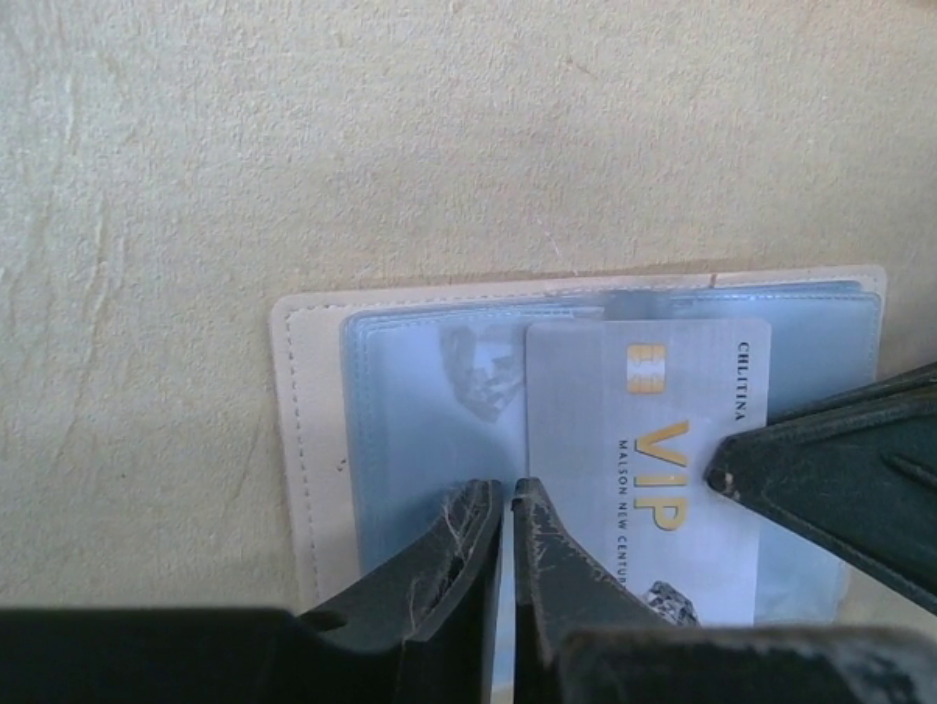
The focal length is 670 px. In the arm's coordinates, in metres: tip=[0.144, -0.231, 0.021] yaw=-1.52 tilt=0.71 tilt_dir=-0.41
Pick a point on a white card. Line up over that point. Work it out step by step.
White card: pixel (643, 388)
Spot straight below the gripper: (489, 475)
Offset right in the image ~ 0.035 m
Offset up in the image ~ 0.020 m
Image right, in the arm's axes = (cos(yaw), sin(yaw)) = (cos(-1.52), sin(-1.52)) = (0.051, -0.999)
Image up, in the arm's axes = (-sin(yaw), cos(yaw)) = (0.999, 0.051)
Move = offset right * image right + offset up * image up = 0.035 * (0.051, -0.999) + 0.020 * (0.999, 0.051) = (0.022, -0.034) m
Goal = tip + move = (0.144, -0.231) + (0.022, -0.034) = (0.166, -0.265) m
Distance to move = sqrt(0.022**2 + (-0.034)**2) = 0.040 m
Lined up before the move (within 0.02 m)? 0.040 >= 0.02, so no
